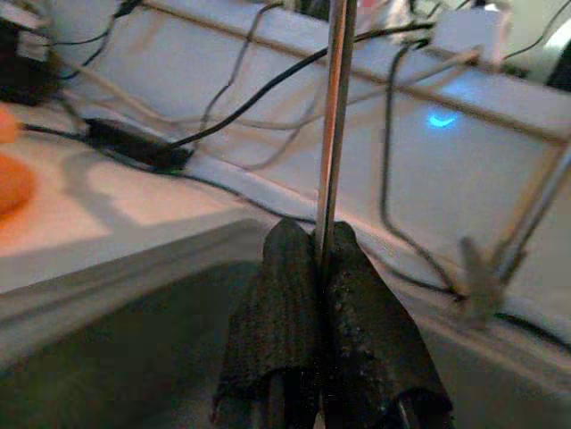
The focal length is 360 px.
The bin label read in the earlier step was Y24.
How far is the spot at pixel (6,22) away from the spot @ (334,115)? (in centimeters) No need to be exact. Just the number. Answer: 61
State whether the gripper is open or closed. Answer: closed
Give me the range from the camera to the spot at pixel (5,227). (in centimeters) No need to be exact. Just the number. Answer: 23
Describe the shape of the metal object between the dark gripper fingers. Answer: long, thin and straight
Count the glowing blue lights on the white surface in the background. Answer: one
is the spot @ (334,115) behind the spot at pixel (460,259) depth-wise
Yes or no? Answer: No.
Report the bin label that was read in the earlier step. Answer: Y24
